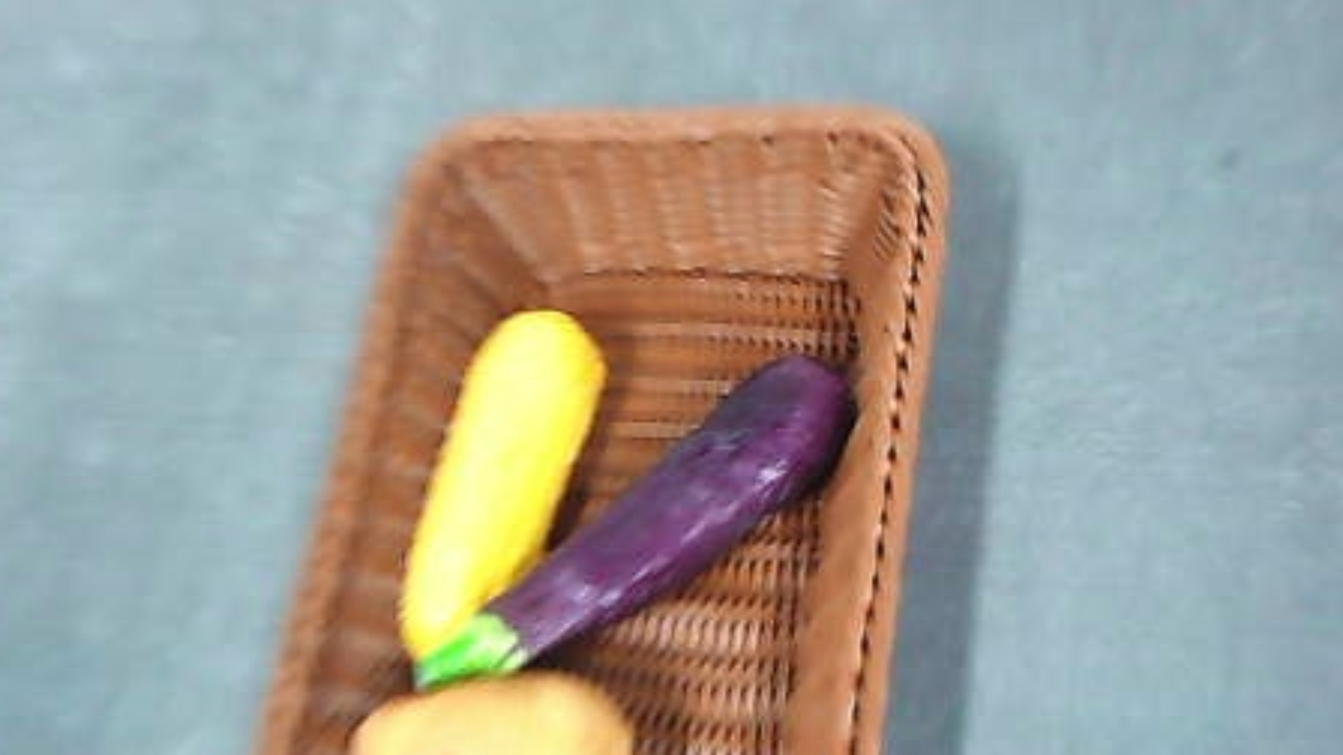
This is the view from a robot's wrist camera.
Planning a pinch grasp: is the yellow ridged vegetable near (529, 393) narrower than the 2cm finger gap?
no
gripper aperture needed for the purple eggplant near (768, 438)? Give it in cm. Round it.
approx. 4cm
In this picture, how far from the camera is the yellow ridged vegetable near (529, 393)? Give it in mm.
approx. 458mm
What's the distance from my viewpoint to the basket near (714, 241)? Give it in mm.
approx. 500mm
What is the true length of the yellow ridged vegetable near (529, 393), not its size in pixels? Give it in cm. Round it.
approx. 12cm
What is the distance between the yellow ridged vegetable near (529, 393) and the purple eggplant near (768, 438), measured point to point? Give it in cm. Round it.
approx. 8cm
